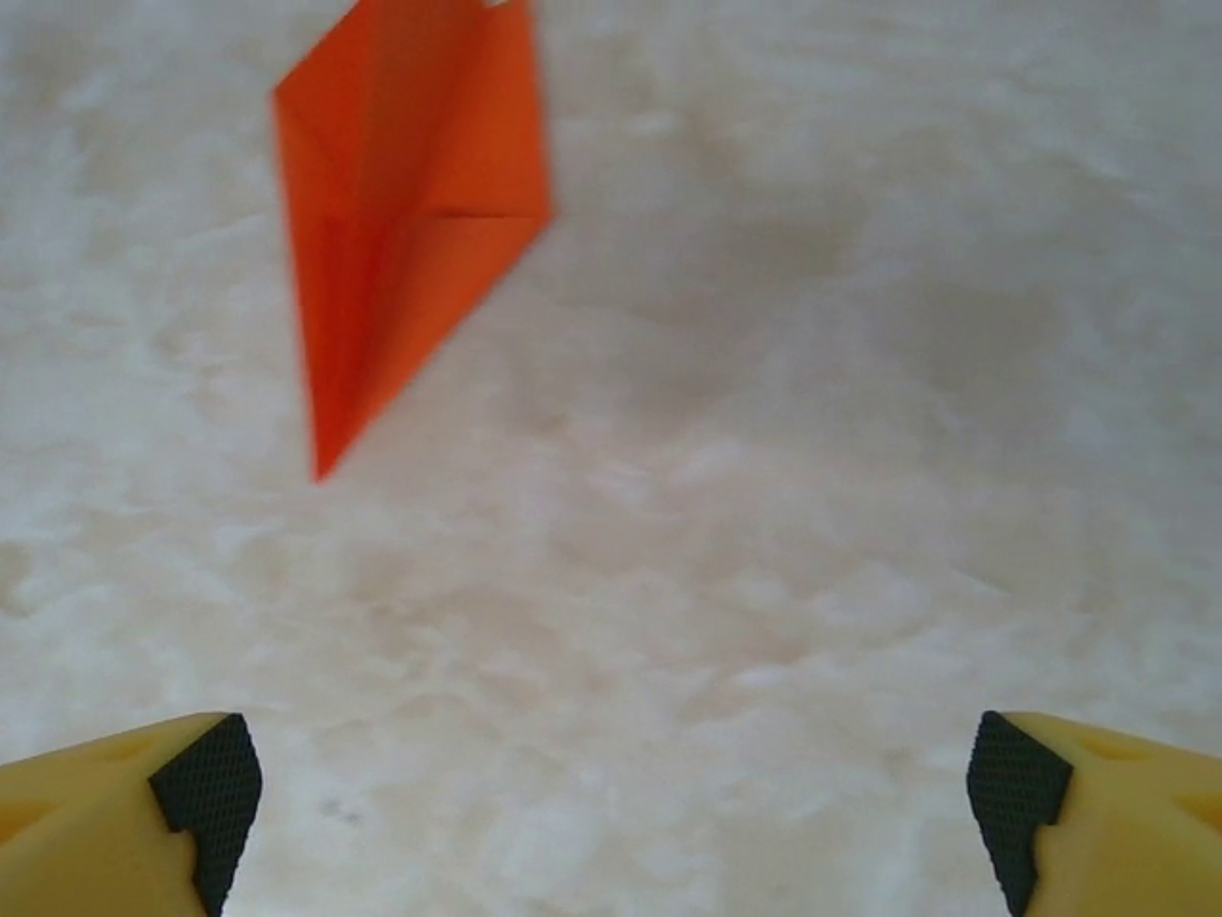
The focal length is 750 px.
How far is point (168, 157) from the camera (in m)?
0.307
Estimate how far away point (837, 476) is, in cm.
27.3
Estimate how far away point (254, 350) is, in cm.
29.0
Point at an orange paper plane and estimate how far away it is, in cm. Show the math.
Pixel: (409, 119)
Opposite edges: (291, 245), (551, 215)
Span in the image = √((551 − 291)² + (245 − 215)²) = 262 px
Real span ≈ 9.7 cm
Distance from the camera = focal length × real span / span in the image = 750 × 9.7 / 262 = 27.8 cm
